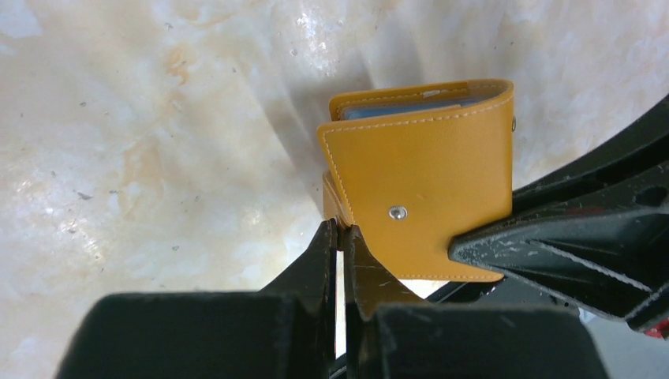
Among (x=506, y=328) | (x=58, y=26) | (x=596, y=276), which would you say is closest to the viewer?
(x=506, y=328)

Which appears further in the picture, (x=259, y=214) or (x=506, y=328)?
(x=259, y=214)

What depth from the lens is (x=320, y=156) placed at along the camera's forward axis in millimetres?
185

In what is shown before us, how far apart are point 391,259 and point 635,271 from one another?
104 mm

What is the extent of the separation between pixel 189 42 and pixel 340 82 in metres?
0.072

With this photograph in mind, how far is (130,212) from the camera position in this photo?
6.28 inches

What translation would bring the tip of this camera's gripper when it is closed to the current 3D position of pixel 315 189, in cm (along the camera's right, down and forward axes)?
(-1.4, -2.0, 4.1)

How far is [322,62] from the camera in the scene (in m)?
0.169

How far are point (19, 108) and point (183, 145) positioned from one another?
0.060 m

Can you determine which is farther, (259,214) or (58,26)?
(259,214)

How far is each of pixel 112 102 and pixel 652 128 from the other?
0.727 ft

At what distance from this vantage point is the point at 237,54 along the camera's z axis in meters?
0.154

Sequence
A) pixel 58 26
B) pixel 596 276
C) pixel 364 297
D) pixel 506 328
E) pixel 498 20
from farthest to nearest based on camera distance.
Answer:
pixel 498 20 > pixel 596 276 > pixel 58 26 > pixel 364 297 > pixel 506 328

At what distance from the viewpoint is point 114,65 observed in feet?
0.456

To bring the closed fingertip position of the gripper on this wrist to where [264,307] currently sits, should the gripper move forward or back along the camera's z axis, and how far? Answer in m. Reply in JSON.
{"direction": "back", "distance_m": 0.116}

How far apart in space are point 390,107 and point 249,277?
4.78 inches

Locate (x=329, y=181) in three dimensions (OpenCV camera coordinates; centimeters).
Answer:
(-0.5, -0.4, 17.0)

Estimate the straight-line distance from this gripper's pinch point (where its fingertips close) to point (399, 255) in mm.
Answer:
46

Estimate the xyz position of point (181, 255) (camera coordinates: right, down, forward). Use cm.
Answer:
(-8.2, 3.4, 17.5)

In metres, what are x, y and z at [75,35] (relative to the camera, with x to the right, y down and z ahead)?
(-0.103, -0.060, 0.131)

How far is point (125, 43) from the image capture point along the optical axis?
0.453 feet

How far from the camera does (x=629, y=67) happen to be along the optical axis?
0.251 metres

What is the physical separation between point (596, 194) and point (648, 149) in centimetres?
2.5

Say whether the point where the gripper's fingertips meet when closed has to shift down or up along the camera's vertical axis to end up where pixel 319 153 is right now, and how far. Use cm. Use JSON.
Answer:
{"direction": "up", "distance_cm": 3.9}

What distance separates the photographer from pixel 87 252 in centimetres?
15.8

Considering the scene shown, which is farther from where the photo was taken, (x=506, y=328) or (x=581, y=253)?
(x=581, y=253)

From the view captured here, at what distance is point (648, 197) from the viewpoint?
123 millimetres
